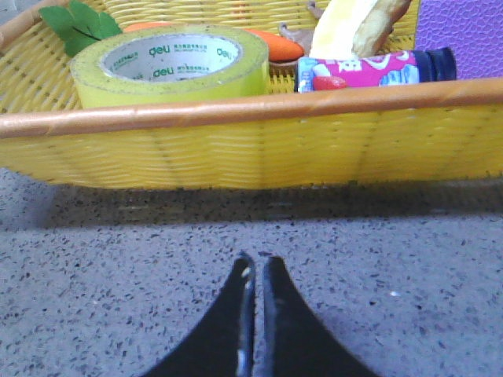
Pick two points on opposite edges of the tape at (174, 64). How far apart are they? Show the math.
Actual size ≈ 10.5 cm
Opposite edges: (71, 70), (268, 57)
Size in the image = sqrt((268 - 71)^2 + (70 - 57)^2) = 197 px
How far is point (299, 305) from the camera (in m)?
0.09
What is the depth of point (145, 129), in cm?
14.6
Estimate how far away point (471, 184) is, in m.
0.20
